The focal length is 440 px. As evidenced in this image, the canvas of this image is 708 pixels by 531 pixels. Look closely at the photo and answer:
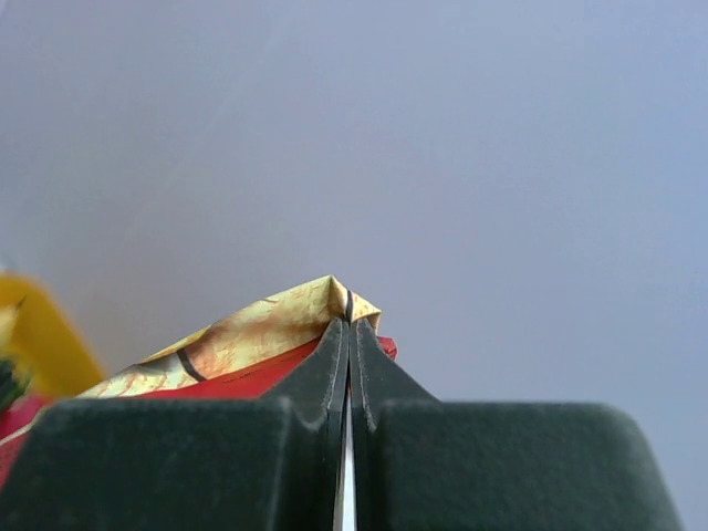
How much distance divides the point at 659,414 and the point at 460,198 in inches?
13.24

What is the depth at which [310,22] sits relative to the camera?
546mm

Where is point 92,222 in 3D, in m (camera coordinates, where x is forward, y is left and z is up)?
(0.704, 0.428, 0.078)

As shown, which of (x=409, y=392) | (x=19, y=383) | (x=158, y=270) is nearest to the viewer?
(x=409, y=392)

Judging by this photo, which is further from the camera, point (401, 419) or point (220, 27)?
point (220, 27)

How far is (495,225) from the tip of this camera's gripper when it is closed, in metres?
0.416

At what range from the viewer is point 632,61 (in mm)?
463

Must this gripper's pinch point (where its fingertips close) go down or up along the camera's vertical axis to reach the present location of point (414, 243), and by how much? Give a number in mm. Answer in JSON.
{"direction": "up", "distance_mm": 53}

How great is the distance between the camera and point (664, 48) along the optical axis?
0.454m

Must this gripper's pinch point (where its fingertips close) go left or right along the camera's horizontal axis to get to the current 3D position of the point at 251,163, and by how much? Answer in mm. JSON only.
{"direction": "left", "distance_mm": 140}

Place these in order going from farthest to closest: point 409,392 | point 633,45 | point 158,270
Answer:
point 158,270
point 633,45
point 409,392

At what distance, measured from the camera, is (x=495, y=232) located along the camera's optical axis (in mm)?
523

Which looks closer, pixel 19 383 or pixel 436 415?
pixel 436 415

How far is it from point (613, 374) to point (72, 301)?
0.829 m

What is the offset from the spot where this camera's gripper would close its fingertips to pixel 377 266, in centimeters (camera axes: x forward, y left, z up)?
(42.0, -3.2, 2.5)

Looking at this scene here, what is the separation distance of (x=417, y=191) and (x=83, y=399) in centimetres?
52.7

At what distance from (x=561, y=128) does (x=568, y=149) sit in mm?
25

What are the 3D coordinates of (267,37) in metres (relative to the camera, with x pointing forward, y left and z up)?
(0.566, 0.114, 0.306)

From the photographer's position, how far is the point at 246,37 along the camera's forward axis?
22.61 inches

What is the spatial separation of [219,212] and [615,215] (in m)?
0.508

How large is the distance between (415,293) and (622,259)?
24.0 centimetres

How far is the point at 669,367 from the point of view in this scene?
486 mm

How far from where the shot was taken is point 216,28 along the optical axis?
23.04 inches

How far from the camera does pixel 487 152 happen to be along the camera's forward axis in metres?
0.512

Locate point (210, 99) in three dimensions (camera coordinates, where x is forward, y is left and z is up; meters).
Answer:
(0.602, 0.200, 0.239)

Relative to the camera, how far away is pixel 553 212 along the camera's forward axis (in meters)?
0.502
